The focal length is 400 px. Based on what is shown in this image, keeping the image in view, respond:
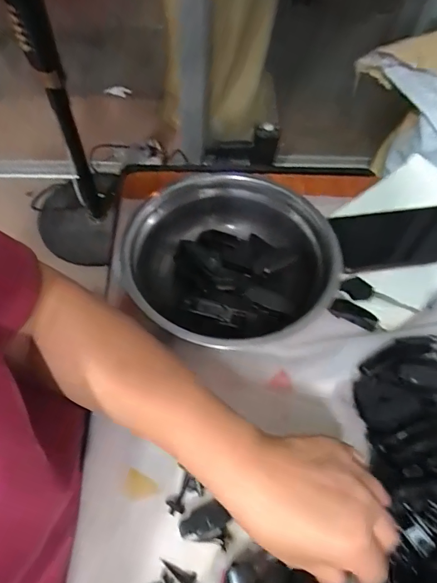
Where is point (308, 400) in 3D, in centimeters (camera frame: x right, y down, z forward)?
(8.3, 10.1, 36.1)

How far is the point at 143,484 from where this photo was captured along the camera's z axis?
0.302 m

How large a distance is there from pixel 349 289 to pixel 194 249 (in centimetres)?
17.1

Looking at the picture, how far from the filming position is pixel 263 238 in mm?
447

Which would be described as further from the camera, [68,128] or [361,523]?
[68,128]

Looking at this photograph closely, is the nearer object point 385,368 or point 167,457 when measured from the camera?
point 167,457

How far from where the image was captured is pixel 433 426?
322 millimetres

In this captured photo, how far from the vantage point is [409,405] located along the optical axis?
13.34 inches

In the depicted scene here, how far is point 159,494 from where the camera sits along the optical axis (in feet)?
0.996

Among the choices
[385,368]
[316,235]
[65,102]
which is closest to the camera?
[385,368]

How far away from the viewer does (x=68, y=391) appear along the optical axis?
0.923 feet

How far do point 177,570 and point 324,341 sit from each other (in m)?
0.243

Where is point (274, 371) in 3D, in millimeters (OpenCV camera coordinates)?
(52, 76, 368)

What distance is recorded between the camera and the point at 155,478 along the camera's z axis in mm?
307

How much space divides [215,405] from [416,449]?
17.8cm

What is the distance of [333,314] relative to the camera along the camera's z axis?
0.415 meters

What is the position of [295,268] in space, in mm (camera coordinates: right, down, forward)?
(77, -21, 407)

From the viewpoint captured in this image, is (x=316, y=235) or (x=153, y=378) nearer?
(x=153, y=378)

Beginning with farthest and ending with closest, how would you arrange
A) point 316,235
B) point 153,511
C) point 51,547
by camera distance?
point 316,235
point 153,511
point 51,547

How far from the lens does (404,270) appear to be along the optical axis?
1.447 feet

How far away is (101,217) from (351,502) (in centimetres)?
110.1

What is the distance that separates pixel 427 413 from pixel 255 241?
238 millimetres

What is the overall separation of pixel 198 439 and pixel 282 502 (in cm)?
6.1
